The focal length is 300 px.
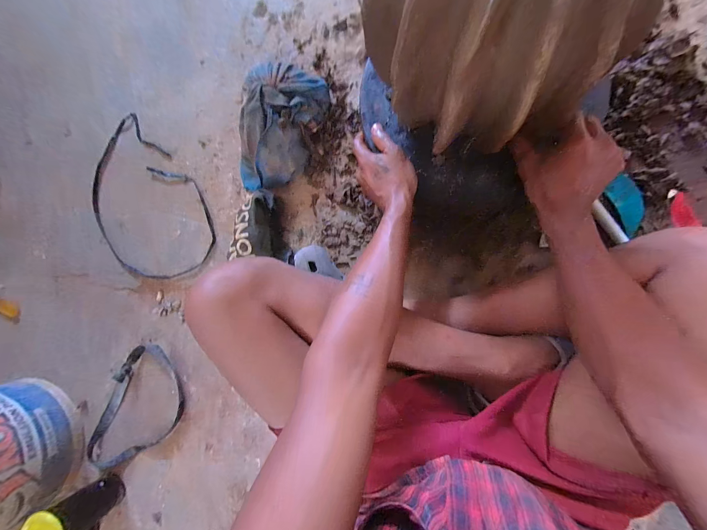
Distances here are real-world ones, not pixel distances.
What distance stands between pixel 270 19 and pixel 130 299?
65.2 cm

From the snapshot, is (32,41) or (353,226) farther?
(32,41)

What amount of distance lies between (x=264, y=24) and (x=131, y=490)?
39.73 inches

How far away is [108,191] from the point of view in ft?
2.15

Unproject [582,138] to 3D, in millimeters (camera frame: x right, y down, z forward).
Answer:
(249, -137, 326)

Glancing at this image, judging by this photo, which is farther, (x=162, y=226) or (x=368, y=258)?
(x=162, y=226)

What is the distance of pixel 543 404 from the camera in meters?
0.38

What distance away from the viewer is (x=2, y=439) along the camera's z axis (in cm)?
54.6

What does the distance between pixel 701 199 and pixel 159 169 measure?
3.172ft

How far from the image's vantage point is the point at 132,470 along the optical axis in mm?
637

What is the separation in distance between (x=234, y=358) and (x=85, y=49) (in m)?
0.86

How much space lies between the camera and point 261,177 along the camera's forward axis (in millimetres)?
560

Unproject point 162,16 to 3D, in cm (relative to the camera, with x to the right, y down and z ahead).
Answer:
(-41.3, -53.6, 64.8)

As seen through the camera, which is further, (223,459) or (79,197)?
(79,197)

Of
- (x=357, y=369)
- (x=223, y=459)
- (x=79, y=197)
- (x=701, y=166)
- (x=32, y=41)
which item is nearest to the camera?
(x=357, y=369)

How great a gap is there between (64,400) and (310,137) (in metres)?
0.73

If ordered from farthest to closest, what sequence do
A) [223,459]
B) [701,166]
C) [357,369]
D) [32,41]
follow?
[32,41], [223,459], [701,166], [357,369]

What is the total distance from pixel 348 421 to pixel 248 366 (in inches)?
6.27

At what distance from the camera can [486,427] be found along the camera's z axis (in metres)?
0.38

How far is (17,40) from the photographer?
75.5 centimetres

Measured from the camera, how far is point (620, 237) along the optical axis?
45.9cm

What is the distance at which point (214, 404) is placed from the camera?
1.982 feet

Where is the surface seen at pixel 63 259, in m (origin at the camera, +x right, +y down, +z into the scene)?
(-0.637, -0.011, 0.659)
